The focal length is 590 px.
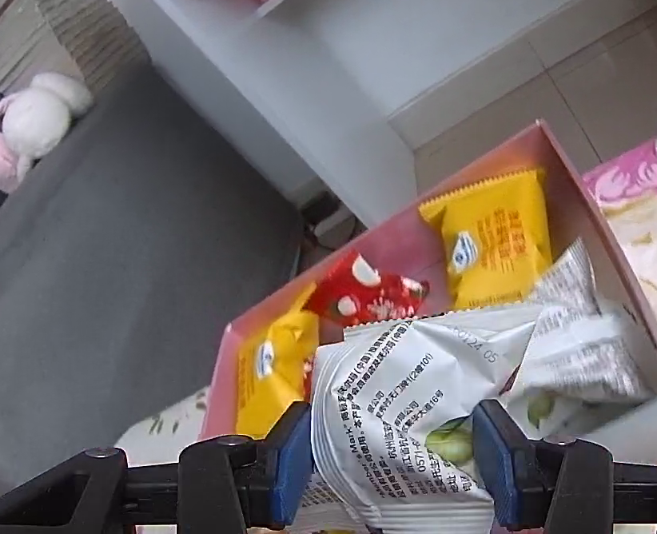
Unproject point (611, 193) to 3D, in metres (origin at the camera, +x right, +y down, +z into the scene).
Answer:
(0.150, -0.040, 0.291)

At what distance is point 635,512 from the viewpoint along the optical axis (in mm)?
79

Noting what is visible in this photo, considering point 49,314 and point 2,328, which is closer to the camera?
point 2,328

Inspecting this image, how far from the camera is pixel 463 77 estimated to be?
3.587 ft

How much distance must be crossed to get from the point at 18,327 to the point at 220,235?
42.1cm

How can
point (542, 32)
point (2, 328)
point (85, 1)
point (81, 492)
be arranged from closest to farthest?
point (81, 492)
point (2, 328)
point (85, 1)
point (542, 32)

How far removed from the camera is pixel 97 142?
32.13 inches

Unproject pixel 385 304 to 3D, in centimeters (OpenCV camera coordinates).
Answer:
(3.0, 2.0, 31.7)

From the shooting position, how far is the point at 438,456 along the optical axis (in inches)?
4.89

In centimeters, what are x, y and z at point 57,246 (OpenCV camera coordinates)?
(-33.6, -2.5, 68.3)

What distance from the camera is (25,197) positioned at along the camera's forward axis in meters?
0.685

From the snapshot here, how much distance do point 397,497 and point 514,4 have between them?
3.538 ft

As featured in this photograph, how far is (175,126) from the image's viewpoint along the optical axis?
0.990m

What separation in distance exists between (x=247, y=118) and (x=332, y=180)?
1.299 ft

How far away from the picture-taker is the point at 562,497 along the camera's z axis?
7.7 cm

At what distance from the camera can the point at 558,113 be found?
949mm

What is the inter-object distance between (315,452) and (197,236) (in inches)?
32.28

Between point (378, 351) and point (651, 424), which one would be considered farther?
point (651, 424)

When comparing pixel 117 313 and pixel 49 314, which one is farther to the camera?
pixel 117 313

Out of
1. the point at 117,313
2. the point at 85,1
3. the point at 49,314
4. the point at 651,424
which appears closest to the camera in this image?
the point at 651,424

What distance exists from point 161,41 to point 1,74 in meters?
0.313

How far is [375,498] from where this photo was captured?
12.3 cm

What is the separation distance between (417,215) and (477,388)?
21.2cm
